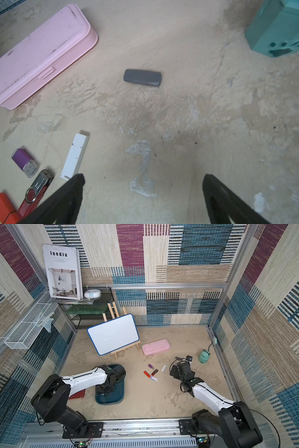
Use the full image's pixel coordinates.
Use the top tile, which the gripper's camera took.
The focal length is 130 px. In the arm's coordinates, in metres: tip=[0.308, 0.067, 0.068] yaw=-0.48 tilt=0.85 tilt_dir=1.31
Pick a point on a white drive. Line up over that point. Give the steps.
White drive: at (75, 156)
Where the gripper would land: (155, 175)
Gap right in the image ~ -0.105 m
Gap up in the image ~ 0.018 m
Image right, in the arm's axes = (cos(yaw), sin(yaw)) = (cos(-0.48), sin(-0.48)) = (0.887, -0.462)
Image up, in the arm's axes = (-sin(yaw), cos(yaw)) = (0.462, 0.887)
Move = gap right * image right + gap up * image up = -0.105 * (0.887, -0.462) + 0.018 * (0.462, 0.887) = (-0.085, 0.064) m
New position = tip + move = (0.308, 0.067) + (-0.085, 0.064) = (0.223, 0.131) m
Distance to move = sqrt((-0.085)**2 + 0.064**2) = 0.106 m
Lined up before moving (within 0.02 m)? 0.106 >= 0.02, so no
